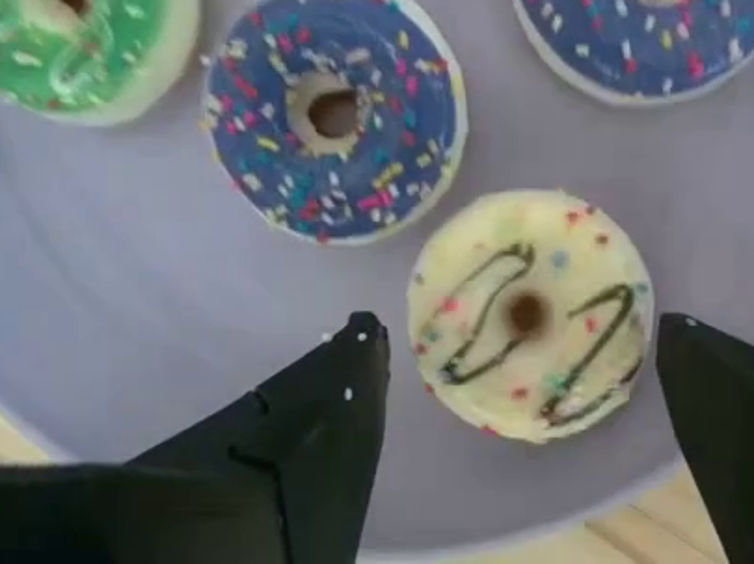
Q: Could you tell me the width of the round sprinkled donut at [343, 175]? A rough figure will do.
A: 5 cm
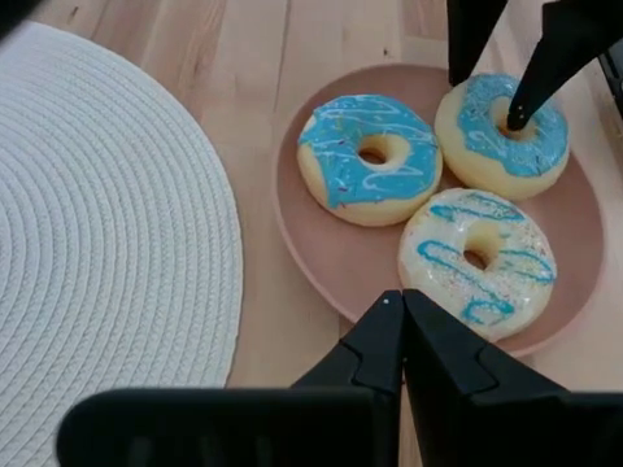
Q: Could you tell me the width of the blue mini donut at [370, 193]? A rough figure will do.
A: 8 cm
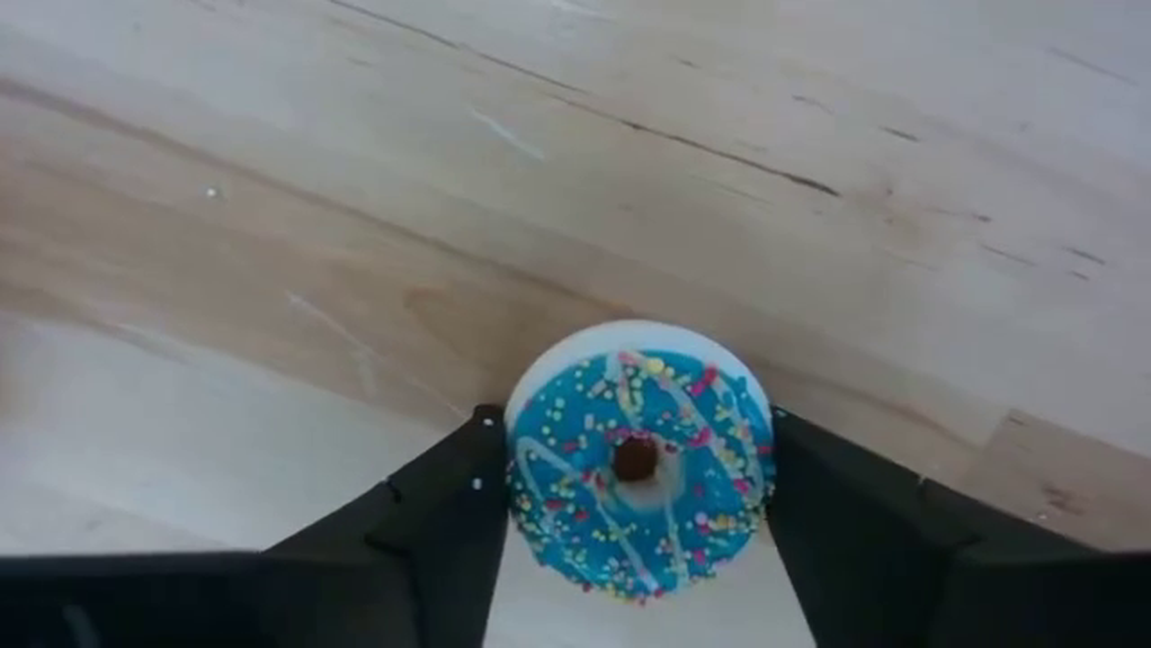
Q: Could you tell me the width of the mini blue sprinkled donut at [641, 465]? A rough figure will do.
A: 4 cm
